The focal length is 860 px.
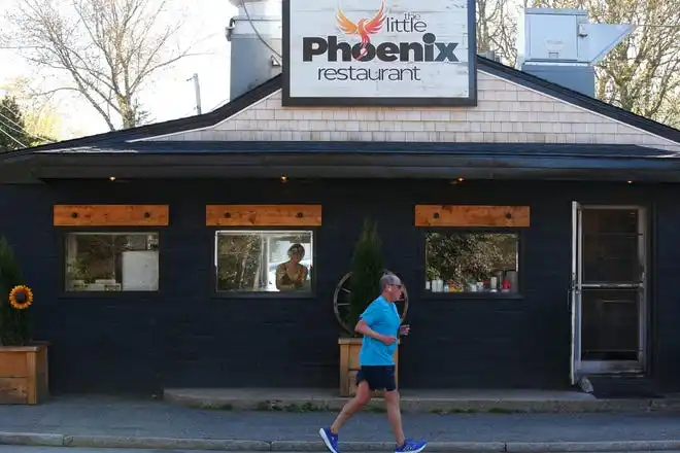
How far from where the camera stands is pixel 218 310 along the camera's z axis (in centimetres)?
1135

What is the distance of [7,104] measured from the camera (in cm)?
2761

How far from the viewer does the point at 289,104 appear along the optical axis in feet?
37.5

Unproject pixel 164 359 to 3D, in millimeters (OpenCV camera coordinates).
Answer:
(-2313, 1756, 11320)

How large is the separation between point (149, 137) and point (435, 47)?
13.1 ft

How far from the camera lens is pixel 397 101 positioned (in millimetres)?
11453

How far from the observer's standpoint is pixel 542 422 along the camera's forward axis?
996 centimetres

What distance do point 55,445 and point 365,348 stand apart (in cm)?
343

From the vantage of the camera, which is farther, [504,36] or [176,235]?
[504,36]

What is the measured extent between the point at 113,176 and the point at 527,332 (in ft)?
18.7

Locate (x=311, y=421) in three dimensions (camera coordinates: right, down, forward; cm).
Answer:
(-32, 223, 982)

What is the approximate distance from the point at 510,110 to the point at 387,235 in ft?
7.72

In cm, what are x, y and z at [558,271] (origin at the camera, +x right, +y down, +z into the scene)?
(292, 60, 1145)

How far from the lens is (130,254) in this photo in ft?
37.8

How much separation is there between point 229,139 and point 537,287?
4551 mm

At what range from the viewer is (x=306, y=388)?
1127cm

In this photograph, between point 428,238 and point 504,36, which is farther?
point 504,36

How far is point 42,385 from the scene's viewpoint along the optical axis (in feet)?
35.4

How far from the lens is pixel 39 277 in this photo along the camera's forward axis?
37.3 ft

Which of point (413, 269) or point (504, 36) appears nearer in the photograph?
point (413, 269)

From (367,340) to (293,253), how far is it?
3640 mm
